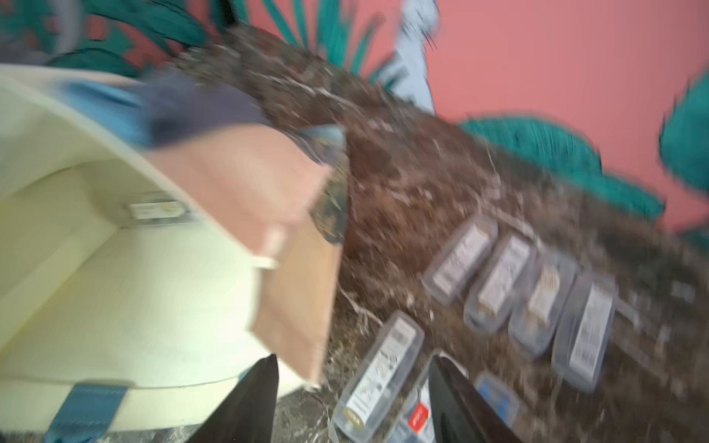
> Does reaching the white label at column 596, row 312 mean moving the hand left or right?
right
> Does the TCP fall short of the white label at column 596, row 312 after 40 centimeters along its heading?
no
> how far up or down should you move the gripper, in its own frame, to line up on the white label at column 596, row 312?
14.2 centimeters down
